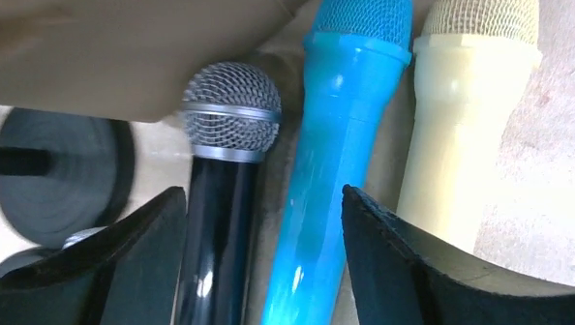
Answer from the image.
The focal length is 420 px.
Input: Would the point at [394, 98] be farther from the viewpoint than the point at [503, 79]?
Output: yes
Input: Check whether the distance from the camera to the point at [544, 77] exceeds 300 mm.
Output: no
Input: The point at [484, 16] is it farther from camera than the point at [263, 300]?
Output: no
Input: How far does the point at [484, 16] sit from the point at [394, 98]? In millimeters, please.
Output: About 60 mm apart.
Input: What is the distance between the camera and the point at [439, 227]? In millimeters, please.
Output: Depth: 178 mm.
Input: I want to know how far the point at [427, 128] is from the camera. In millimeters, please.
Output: 183 mm, roughly.
